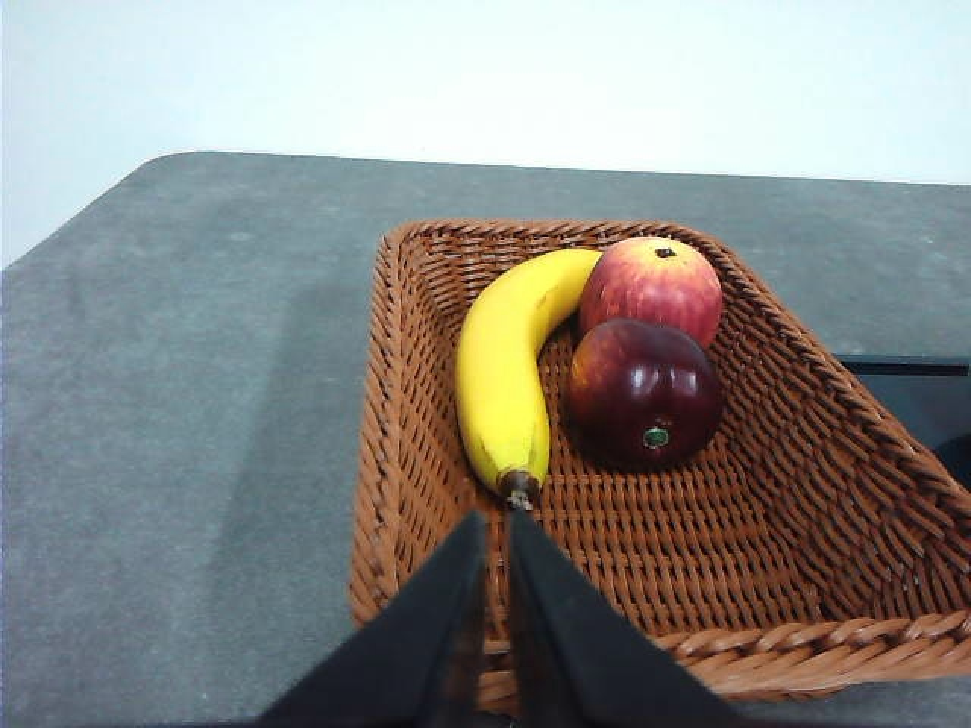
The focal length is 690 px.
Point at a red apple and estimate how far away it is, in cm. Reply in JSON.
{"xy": [651, 290], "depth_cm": 32.2}
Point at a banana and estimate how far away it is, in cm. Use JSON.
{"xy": [504, 366], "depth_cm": 29.5}
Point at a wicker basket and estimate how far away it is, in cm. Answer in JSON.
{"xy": [759, 501], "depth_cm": 29.0}
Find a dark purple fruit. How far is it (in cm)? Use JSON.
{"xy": [642, 390], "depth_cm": 27.4}
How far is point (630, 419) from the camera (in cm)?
27.7
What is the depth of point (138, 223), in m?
0.521
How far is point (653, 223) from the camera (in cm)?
41.1
